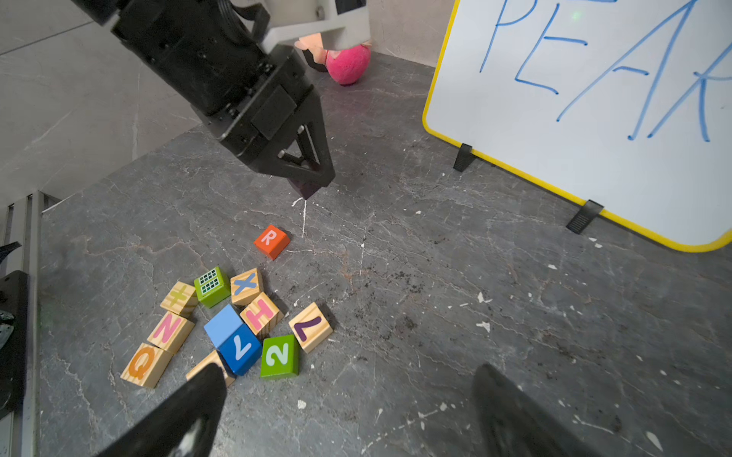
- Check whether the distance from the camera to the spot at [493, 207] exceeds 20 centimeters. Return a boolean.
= true
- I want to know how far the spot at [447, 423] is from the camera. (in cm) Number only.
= 19.0
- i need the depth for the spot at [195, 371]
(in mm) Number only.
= 227
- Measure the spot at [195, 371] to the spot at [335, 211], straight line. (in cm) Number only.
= 20.9
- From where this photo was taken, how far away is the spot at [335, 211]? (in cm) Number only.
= 33.0
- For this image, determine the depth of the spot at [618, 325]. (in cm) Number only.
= 20.9
